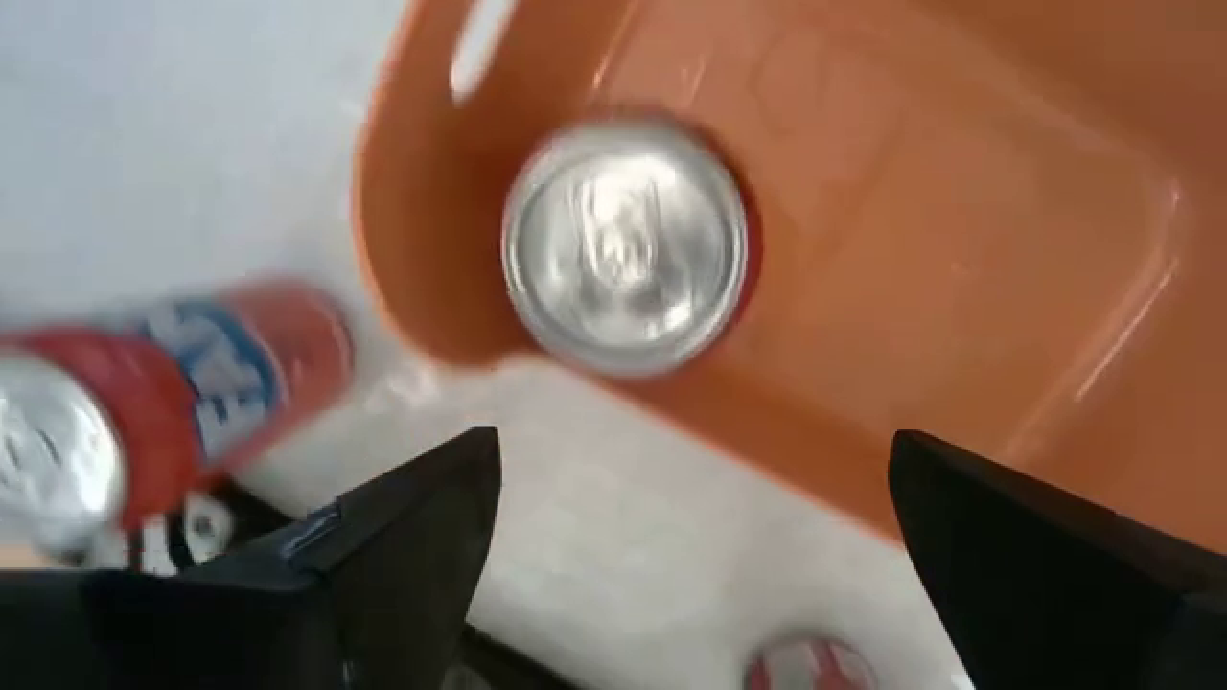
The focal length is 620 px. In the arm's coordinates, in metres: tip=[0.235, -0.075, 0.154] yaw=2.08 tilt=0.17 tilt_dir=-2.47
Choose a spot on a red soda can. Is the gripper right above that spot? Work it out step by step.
Red soda can: at (624, 238)
Spot straight below the gripper: (654, 325)
Offset right in the picture ≈ -0.011 m
Offset up in the picture ≈ 0.038 m
Picture right, in the arm's axes = (cos(yaw), sin(yaw)) = (cos(2.08), sin(2.08)) = (-0.487, 0.873)
Picture up, in the arm's axes = (-sin(yaw), cos(yaw)) = (-0.873, -0.487)
Move = offset right × picture right + offset up × picture up = -0.011 × (-0.487, 0.873) + 0.038 × (-0.873, -0.487) = (-0.028, -0.028) m
New position = tip + move = (0.235, -0.075) + (-0.028, -0.028) = (0.207, -0.103) m
Distance to move = √((-0.028)² + (-0.028)²) = 0.040 m
Lined up (within 0.02 m)? 0.040 ≥ 0.02, so no
